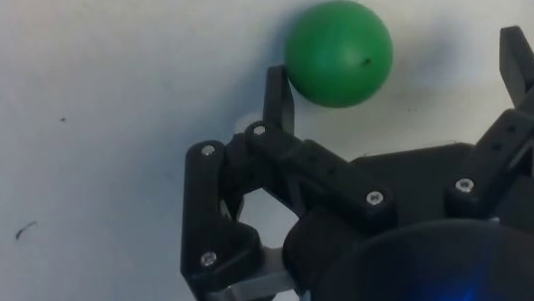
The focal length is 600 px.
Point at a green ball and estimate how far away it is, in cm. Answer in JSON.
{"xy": [338, 48], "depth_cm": 21.8}
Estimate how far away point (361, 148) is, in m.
0.303
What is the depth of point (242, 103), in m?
0.276
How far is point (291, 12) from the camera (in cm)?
25.4
